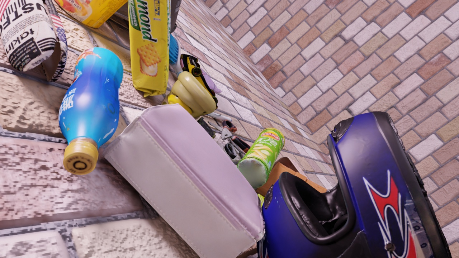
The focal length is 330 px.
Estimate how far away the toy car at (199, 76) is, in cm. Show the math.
Opposite edges: (187, 54), (215, 109)
Real span across the view: about 15.8 cm
Span in pixels = sqrt((215 - 187)^2 + (109 - 54)^2) = 62 px
Distance = focal length * real span / span in pixels = 330 * 15.8 / 62 = 84.1 cm
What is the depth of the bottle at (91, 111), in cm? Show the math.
Opposite edges: (95, 47), (83, 174)
Real span across the view: about 15.5 cm
Span in pixels = sqrt((95 - 83)^2 + (174 - 47)^2) = 128 px
Distance = focal length * real span / span in pixels = 330 * 15.5 / 128 = 40.0 cm
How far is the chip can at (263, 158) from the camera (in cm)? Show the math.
Opposite edges: (281, 132), (246, 179)
Real span across the view: about 13.7 cm
Span in pixels = sqrt((281 - 246)^2 + (179 - 132)^2) = 59 px
Distance = focal length * real span / span in pixels = 330 * 13.7 / 59 = 76.6 cm
